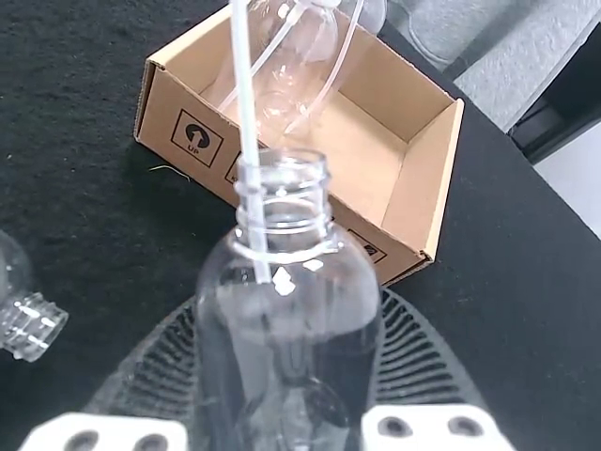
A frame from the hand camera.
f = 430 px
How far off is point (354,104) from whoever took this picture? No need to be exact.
around 0.31 m
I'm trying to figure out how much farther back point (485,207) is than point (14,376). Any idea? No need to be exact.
around 0.18 m
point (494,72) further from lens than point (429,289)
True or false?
true
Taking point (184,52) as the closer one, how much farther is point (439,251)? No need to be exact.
around 0.09 m
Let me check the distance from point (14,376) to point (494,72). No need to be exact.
around 0.49 m
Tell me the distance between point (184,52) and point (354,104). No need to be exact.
around 0.15 m
